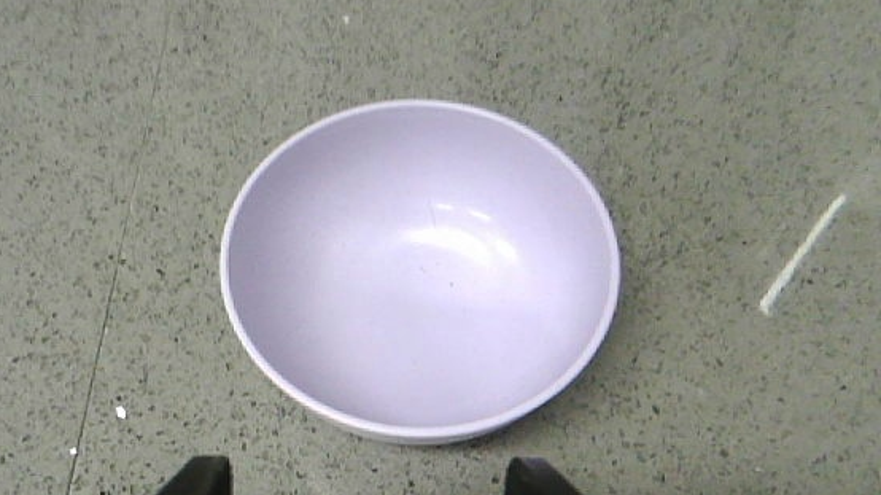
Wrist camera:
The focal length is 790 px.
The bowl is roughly 13.0 centimeters across.
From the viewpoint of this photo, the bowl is 31.7 centimeters away.
